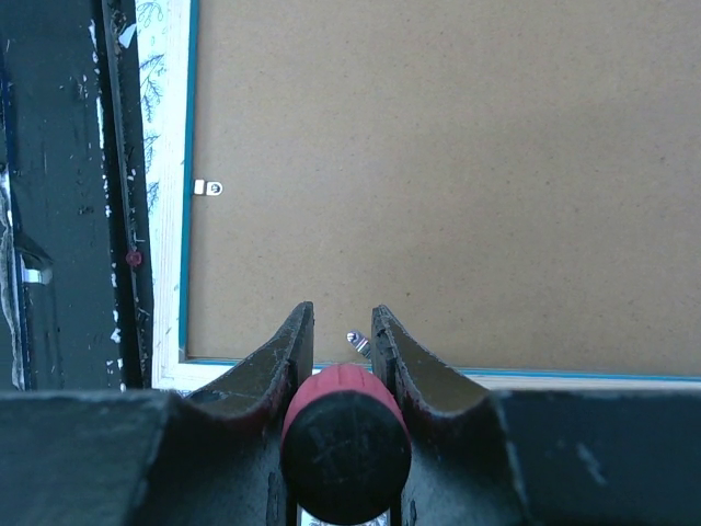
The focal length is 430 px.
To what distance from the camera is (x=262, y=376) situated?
0.09 m

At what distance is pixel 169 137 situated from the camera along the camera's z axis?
0.25 metres

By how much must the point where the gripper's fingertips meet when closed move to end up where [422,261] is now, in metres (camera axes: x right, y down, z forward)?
(0.041, -0.019, 0.080)

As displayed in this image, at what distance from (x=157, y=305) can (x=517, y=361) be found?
0.20 metres

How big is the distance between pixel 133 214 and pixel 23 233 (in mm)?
66

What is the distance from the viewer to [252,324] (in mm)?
238

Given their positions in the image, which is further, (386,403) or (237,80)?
(237,80)

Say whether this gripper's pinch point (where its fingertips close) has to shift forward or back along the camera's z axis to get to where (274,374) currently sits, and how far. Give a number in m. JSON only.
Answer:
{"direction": "back", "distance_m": 0.062}

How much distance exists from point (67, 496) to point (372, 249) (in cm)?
20.6

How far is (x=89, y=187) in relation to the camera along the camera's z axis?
0.26m

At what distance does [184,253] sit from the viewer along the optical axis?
0.783 feet

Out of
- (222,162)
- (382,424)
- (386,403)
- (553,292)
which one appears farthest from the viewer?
(222,162)

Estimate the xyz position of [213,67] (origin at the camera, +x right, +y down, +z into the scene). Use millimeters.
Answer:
(-78, -114, 246)

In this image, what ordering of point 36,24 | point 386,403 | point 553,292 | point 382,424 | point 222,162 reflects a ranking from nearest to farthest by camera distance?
1. point 382,424
2. point 386,403
3. point 553,292
4. point 222,162
5. point 36,24

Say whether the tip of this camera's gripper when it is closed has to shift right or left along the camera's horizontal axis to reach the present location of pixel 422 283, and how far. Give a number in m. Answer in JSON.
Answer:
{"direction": "right", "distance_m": 0.041}

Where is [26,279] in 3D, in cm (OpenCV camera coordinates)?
(-19.4, 0.9, 25.6)

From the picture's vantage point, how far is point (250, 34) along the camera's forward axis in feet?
0.80

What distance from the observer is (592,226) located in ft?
0.72

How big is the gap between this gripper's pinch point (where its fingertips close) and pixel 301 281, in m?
0.09

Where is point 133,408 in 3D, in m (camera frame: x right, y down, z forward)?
(-0.017, 0.011, 0.034)

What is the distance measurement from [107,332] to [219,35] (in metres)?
0.19

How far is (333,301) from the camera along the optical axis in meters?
0.23

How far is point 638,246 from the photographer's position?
0.714 feet

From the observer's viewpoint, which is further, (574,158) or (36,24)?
(36,24)

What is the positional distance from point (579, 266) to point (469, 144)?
3.38 inches

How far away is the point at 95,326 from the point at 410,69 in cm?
23.4
